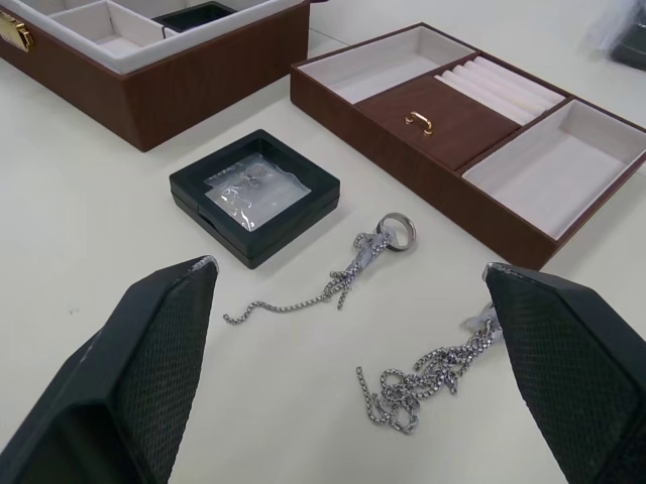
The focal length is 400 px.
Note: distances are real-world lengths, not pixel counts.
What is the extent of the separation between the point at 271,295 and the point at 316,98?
0.507 feet

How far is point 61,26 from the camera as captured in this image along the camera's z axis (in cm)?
22.9

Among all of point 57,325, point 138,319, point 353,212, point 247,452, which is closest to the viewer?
point 138,319

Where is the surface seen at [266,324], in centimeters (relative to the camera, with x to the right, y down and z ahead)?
(-2.5, 3.7, 18.2)

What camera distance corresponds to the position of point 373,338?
181 millimetres

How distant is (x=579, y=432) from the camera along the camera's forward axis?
0.224 feet

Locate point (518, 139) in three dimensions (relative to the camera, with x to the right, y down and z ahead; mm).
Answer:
(128, -67, 250)

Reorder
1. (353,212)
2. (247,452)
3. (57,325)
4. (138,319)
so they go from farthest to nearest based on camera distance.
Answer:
(353,212)
(57,325)
(247,452)
(138,319)

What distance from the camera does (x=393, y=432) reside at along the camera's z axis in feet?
0.512

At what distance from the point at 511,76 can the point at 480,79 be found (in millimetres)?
28

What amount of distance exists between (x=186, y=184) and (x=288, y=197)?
56mm

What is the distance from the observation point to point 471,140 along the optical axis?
0.239m

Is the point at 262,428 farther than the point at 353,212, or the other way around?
the point at 353,212

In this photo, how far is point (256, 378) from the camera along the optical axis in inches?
6.49

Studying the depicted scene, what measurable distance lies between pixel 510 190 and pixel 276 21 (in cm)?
20.3

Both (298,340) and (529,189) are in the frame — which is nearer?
(298,340)

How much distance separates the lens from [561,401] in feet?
0.238

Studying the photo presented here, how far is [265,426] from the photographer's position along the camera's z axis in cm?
15.3

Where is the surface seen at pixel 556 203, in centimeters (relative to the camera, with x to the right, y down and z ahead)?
(15.1, -2.6, 24.7)

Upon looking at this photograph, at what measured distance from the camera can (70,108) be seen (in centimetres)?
27.3

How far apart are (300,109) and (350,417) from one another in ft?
0.727

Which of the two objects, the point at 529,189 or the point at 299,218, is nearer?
the point at 299,218

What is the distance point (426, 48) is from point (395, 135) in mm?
162
